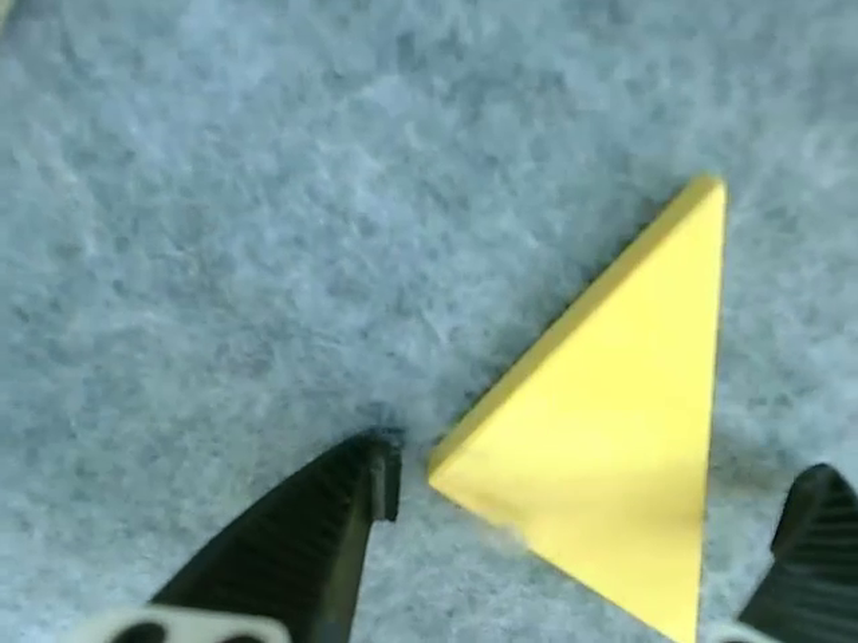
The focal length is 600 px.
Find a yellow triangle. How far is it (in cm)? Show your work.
Pixel: (582, 454)
Opposite edges: (484, 395), (711, 411)
Apparent size = sqrt((711 - 484)^2 + (411 - 395)^2) = 228 px
True size ≈ 3.7 cm
Distance = focal length * true size / apparent size = 600 * 3.7 / 228 = 9.7 cm
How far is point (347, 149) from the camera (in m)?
0.091
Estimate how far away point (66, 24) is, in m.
0.086
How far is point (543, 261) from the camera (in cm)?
9.7
